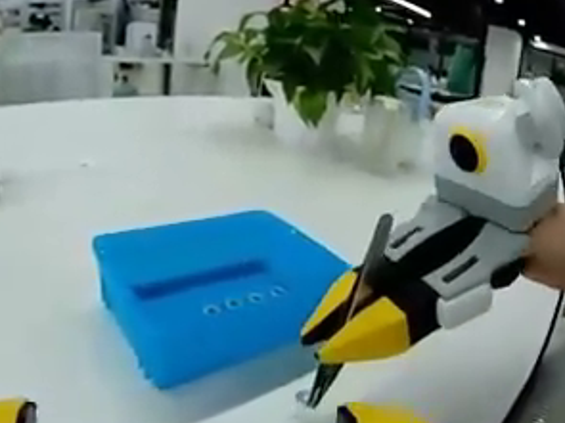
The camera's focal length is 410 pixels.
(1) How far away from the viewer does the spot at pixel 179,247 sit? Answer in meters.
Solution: Approx. 0.321m.
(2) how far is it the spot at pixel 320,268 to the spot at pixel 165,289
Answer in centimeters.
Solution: Approx. 12.7cm.
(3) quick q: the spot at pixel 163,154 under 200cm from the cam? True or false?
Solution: True.
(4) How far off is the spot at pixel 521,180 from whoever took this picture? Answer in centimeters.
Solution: Approx. 18.9cm.
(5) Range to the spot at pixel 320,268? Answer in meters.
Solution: Approx. 0.326m.
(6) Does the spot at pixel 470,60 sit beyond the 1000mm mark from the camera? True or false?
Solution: True.
